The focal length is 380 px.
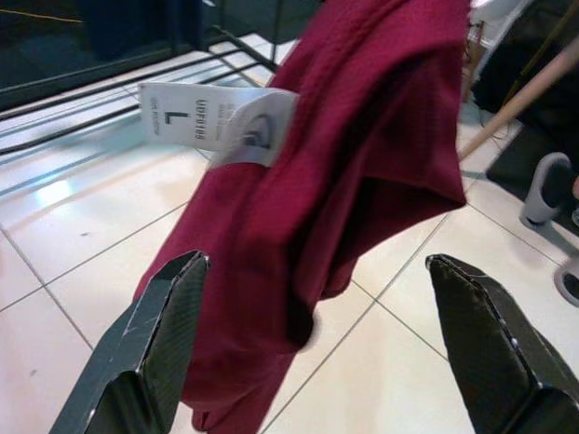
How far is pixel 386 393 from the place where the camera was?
2.743 feet

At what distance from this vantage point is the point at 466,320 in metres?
0.09

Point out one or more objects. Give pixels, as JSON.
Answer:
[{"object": "white size label", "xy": [216, 121]}]

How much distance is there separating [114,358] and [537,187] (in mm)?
1462

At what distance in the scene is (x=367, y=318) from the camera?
94.1 cm

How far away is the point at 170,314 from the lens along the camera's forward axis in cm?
8.0

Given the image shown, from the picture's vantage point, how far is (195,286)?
97 millimetres

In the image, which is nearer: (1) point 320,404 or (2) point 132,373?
(2) point 132,373

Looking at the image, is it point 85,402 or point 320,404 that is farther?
point 320,404

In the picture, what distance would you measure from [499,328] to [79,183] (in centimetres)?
110.7

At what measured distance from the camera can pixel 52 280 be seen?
0.84 metres

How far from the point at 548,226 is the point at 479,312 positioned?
1.51m

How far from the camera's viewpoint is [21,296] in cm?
81.1

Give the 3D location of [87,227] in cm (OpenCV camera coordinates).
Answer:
(-49.1, 2.6, 92.8)

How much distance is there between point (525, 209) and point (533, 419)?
57.99 inches

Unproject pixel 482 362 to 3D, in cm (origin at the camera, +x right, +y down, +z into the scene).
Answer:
(4.1, 3.1, 7.9)

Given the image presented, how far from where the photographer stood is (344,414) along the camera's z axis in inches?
31.41

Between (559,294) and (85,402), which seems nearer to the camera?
(85,402)
